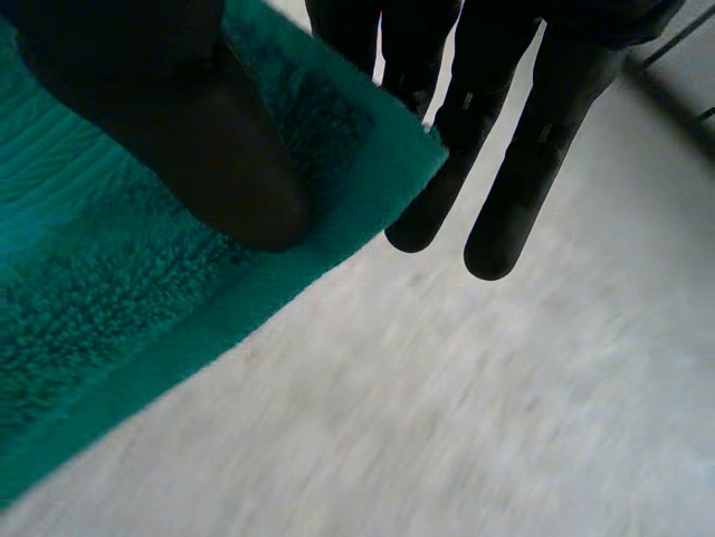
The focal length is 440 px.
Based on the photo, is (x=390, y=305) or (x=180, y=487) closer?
(x=180, y=487)

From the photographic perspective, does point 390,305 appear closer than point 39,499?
No

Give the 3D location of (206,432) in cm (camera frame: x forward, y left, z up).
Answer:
(45.6, 15.3, -17.4)

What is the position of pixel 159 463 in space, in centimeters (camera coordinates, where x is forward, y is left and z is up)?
(42.9, 19.1, -19.5)

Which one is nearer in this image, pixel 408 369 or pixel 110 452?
pixel 110 452

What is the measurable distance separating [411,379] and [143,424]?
31.6 centimetres

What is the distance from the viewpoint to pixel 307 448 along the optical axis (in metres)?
0.488

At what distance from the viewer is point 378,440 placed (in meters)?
0.522

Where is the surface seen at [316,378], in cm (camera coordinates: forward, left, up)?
(52.5, 4.4, -13.6)

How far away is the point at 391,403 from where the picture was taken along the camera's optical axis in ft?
1.798

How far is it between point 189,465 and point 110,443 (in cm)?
7.8

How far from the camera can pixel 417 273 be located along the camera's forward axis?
0.649m

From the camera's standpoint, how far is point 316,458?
48.7cm

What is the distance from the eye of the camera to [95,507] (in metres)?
0.397

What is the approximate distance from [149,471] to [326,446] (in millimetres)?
183

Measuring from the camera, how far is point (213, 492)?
0.437m

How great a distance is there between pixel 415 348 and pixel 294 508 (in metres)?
0.244

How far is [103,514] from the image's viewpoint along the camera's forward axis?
39.7cm

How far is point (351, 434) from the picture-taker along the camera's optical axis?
513mm

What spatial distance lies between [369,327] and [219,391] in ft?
0.669

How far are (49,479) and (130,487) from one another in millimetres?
67
